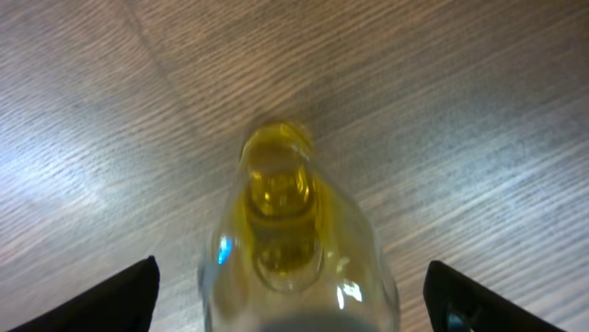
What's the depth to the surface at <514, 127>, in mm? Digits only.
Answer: 193
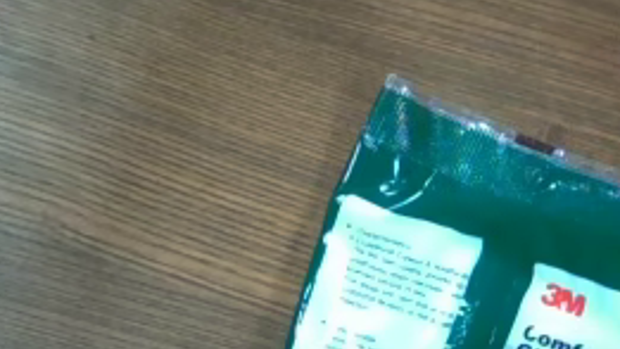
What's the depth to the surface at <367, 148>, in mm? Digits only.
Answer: 282
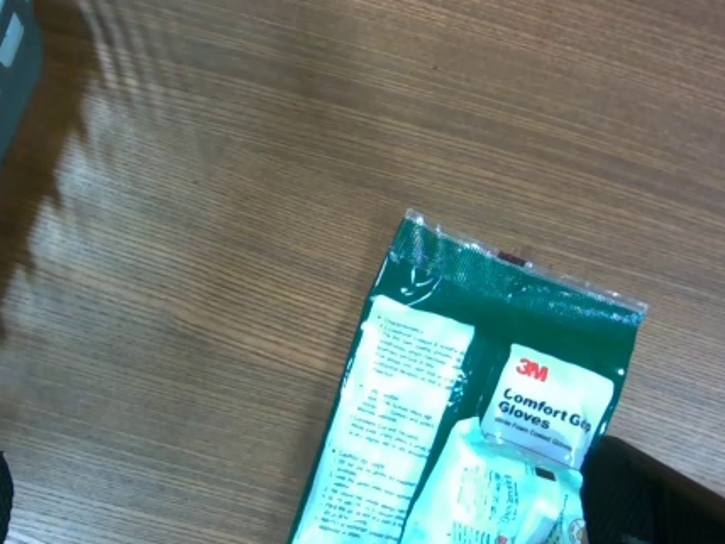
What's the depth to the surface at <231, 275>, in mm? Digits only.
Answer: 276
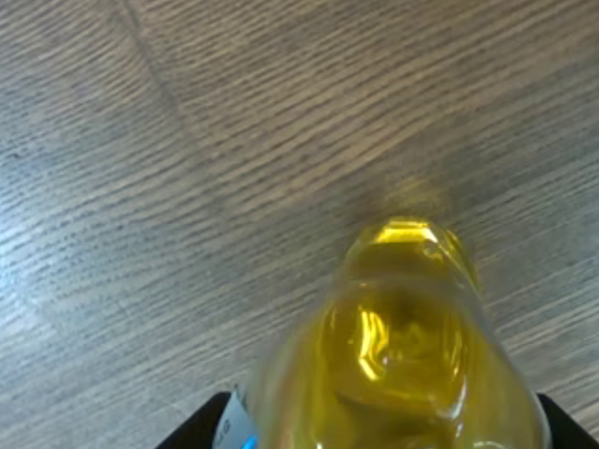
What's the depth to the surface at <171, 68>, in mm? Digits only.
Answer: 200
